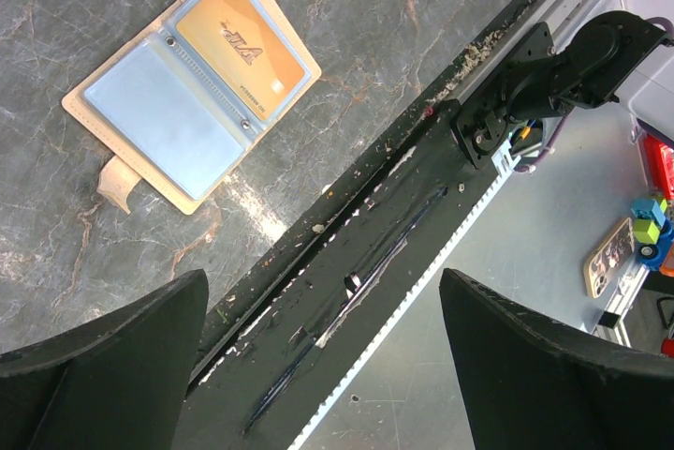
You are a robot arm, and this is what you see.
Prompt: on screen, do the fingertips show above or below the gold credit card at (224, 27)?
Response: The fingertips appear below the gold credit card at (224, 27) in the picture.

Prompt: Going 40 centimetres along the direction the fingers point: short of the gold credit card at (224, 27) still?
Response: No.

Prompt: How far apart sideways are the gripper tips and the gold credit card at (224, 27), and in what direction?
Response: Something like 69 millimetres left.

